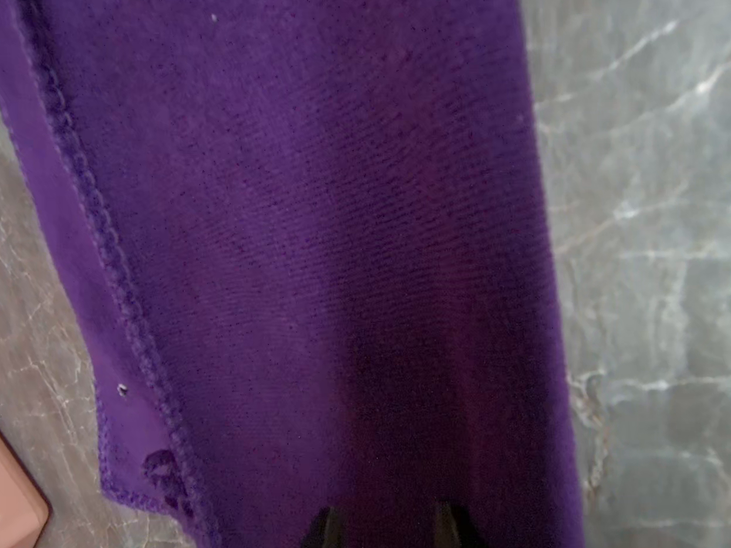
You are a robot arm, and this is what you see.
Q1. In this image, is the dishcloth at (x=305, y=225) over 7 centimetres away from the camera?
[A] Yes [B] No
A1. [A]

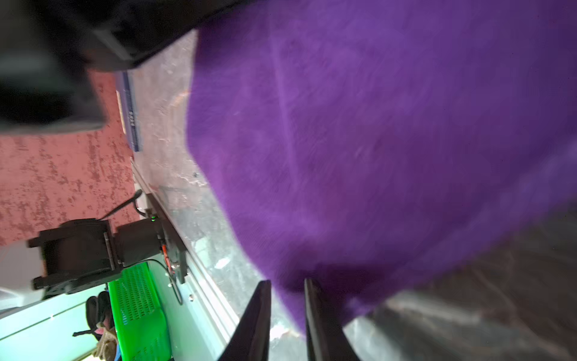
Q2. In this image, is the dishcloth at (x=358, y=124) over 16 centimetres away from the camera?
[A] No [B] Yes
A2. [A]

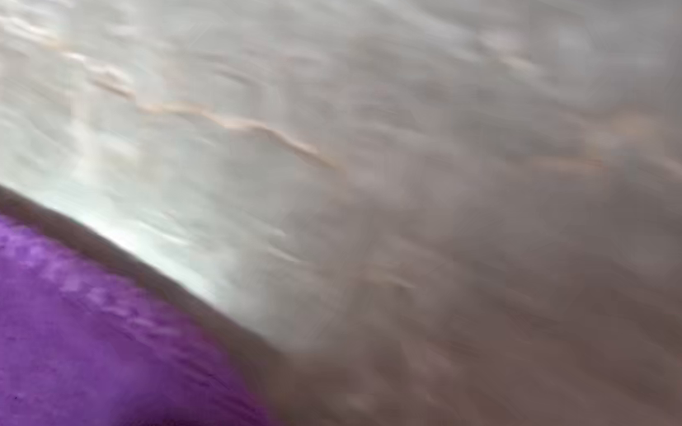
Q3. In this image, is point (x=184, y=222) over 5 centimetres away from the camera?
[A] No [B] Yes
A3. [B]

